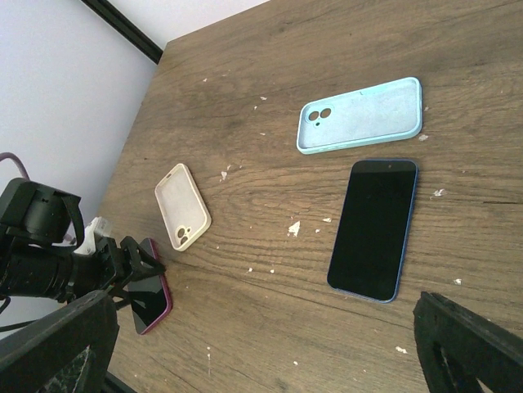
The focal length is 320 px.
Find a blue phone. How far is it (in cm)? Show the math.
Pixel: (374, 221)
Endpoints: (360, 295), (385, 159)
Apparent size = sqrt((385 - 360)^2 + (295 - 159)^2) = 138 px
Real size ≈ 14.7 cm
Depth = focal length * real size / apparent size = 320 * 14.7 / 138 = 34.1 cm
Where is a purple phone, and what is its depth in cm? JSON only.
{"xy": [151, 303], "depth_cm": 47.0}
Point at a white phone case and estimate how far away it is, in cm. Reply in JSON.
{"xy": [185, 214], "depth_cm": 51.1}
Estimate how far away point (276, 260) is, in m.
0.388
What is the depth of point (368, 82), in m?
0.410
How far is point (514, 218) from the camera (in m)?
0.270
